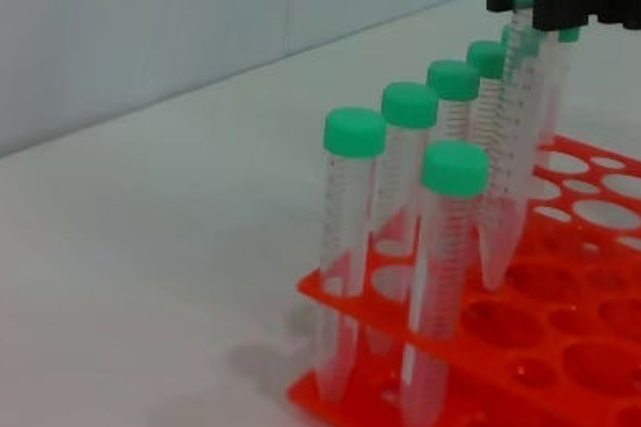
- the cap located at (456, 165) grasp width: 1.9 centimeters.
